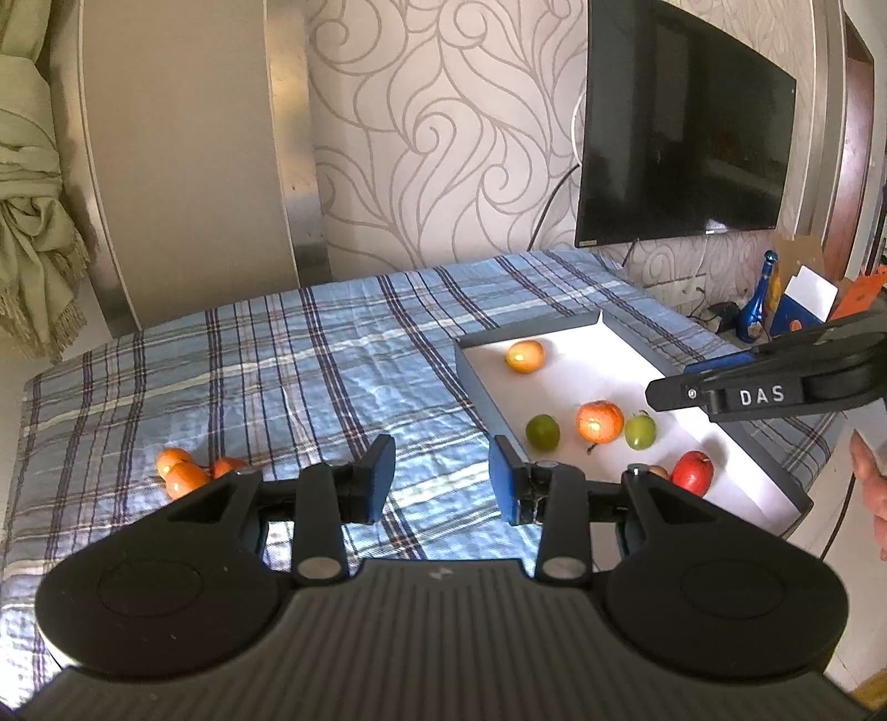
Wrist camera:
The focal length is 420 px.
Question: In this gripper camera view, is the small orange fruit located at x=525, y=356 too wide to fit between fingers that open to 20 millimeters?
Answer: yes

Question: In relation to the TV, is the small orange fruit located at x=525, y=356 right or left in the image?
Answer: left

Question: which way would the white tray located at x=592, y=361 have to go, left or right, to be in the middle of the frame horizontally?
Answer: left

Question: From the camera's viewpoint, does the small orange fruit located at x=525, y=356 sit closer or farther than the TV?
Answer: closer

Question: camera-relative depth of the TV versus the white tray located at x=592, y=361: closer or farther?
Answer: farther

